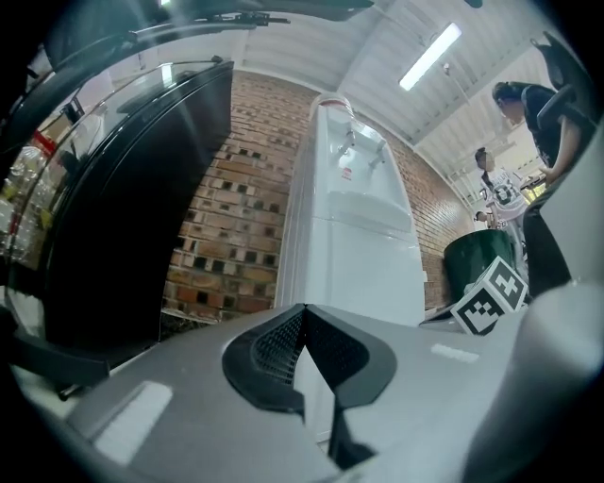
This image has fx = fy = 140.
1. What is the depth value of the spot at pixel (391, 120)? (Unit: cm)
It's roughly 177.4 centimeters from the lens.
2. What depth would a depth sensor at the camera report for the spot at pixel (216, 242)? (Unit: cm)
It's 49.7 centimeters away.
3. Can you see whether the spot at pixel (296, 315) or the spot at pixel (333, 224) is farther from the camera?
The spot at pixel (333, 224) lies farther out.
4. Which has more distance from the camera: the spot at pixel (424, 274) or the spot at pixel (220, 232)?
The spot at pixel (424, 274).
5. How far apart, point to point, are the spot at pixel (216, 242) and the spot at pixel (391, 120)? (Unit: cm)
302.3 centimeters or so.
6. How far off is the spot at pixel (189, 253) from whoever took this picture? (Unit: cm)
About 44.7 centimeters.
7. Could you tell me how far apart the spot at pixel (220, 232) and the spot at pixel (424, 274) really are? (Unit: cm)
Around 137.7 centimeters, point to point.
